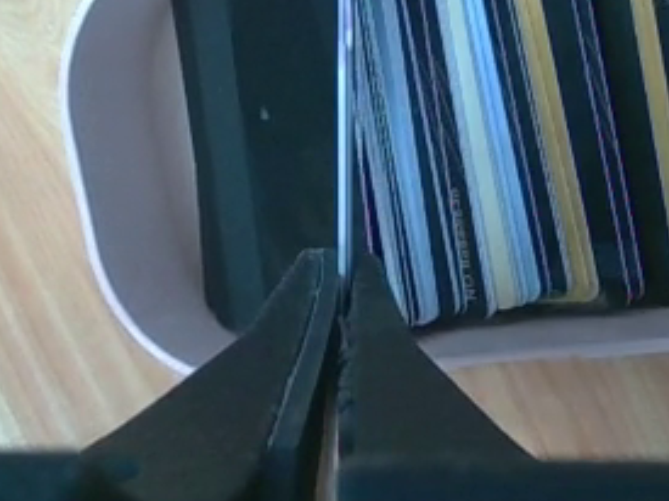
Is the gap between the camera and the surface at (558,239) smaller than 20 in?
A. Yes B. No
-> A.
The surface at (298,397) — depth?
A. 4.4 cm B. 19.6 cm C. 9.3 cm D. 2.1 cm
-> C.
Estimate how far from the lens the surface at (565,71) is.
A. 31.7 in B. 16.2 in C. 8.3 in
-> C.
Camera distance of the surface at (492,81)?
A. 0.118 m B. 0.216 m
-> B.
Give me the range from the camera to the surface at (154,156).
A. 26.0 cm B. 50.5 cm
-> A.
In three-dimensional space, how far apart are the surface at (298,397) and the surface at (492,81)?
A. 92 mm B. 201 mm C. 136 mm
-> C.
